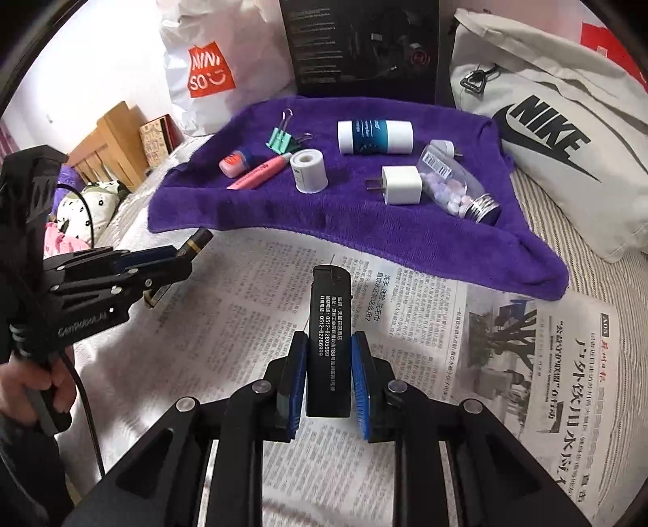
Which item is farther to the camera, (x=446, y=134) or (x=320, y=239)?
(x=446, y=134)

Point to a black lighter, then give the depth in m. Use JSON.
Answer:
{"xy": [329, 337], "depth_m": 0.118}

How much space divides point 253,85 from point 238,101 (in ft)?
0.11

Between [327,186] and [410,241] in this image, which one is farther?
[327,186]

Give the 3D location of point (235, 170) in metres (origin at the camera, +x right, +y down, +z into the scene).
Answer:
(-0.101, -0.114, 0.241)

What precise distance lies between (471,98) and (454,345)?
0.29m

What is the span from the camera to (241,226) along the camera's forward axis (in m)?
0.20

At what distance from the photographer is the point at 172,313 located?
6.80 inches

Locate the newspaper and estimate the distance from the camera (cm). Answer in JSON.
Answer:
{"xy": [446, 324], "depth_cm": 14.3}

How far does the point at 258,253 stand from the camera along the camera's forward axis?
0.19 metres

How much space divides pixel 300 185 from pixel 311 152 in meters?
0.03

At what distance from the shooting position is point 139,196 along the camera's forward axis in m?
0.29

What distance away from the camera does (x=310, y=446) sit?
11.5 cm

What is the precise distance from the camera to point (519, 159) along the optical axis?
0.20 metres

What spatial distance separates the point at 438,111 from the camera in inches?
9.13

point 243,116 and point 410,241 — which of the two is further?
point 243,116

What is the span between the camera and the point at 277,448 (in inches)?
4.53

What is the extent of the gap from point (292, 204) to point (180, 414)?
0.15 meters

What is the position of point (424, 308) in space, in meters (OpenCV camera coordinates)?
(0.061, 0.021, 0.151)
